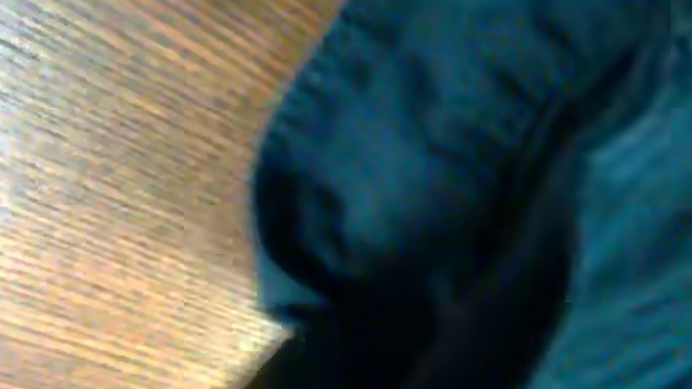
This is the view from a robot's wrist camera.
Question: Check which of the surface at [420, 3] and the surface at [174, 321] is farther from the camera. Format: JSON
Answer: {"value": "surface at [174, 321]"}

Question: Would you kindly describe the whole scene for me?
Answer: A piece of dark teal-blue fabric with folds and deep shadows fills the middle and right of the view. To the left is a brown surface with a streaky wood grain, lit more brightly in places. The image is quite blurry.

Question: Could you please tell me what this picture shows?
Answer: The picture shows a blurry close-up of crumpled dark teal-blue fabric lying on a brown wood-grain surface.

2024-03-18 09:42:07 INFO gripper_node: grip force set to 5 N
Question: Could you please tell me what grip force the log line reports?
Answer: The log line reports a grip force of 5 N.

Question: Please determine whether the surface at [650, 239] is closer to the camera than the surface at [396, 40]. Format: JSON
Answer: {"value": false}

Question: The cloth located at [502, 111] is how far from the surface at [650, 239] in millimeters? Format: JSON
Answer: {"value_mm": 48}

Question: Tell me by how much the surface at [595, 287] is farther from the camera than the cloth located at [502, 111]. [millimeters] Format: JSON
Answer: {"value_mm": 22}

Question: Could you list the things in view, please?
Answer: Dark teal-blue fabric and a brown wood-grain surface.

